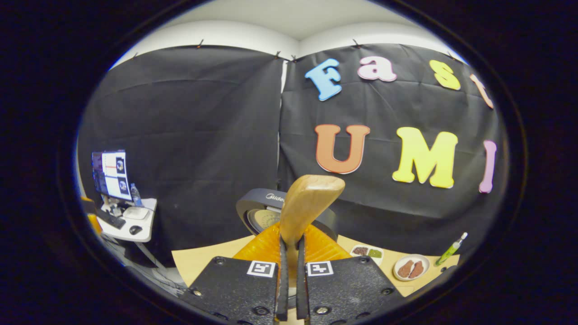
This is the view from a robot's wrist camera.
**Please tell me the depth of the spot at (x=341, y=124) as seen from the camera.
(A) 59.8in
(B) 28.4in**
B

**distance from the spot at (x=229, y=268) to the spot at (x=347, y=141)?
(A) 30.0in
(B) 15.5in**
A

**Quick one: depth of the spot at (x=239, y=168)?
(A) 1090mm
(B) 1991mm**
A

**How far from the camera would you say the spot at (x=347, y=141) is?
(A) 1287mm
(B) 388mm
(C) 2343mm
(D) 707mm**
D

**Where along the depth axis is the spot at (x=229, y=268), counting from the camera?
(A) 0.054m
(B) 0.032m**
A

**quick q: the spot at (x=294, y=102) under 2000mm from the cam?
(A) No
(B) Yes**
B

